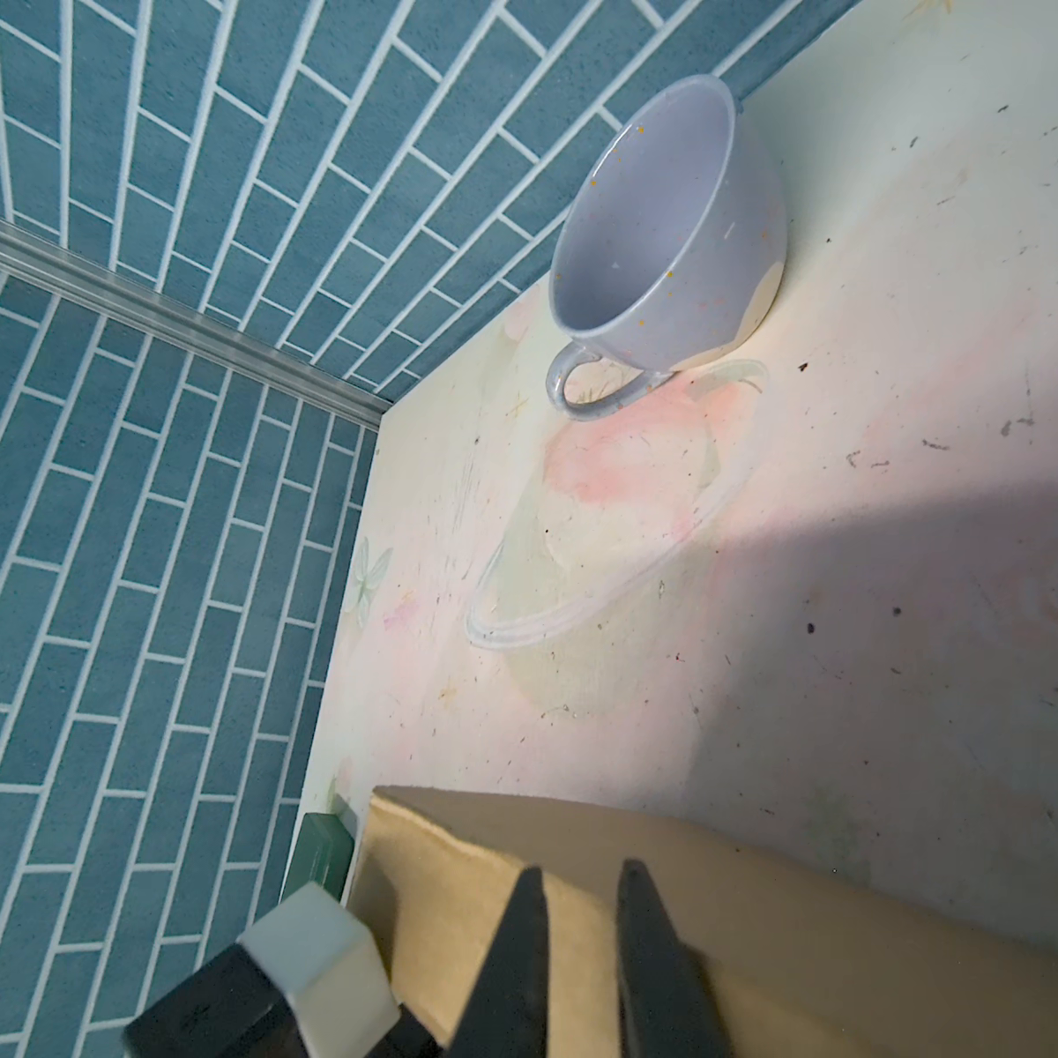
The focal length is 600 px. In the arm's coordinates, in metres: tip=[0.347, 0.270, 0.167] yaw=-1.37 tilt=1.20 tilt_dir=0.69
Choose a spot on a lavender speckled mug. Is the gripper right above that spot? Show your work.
Lavender speckled mug: at (693, 314)
Spot straight below the gripper: (957, 894)
Offset right in the picture: about -0.023 m
Offset up in the picture: about 0.212 m
Picture right, in the arm's axes = (cos(yaw), sin(yaw)) = (cos(-1.37), sin(-1.37)) = (0.199, -0.980)
Picture up, in the arm's axes = (-sin(yaw), cos(yaw)) = (0.980, 0.199)
Move = offset right * picture right + offset up * picture up = -0.023 * (0.199, -0.980) + 0.212 * (0.980, 0.199) = (0.203, 0.065) m
Goal = tip + move = (0.347, 0.270) + (0.203, 0.065) = (0.550, 0.335) m
Length of the move = sqrt(0.203^2 + 0.065^2) = 0.213 m
Lined up (within 0.02 m)? 0.213 >= 0.02, so no
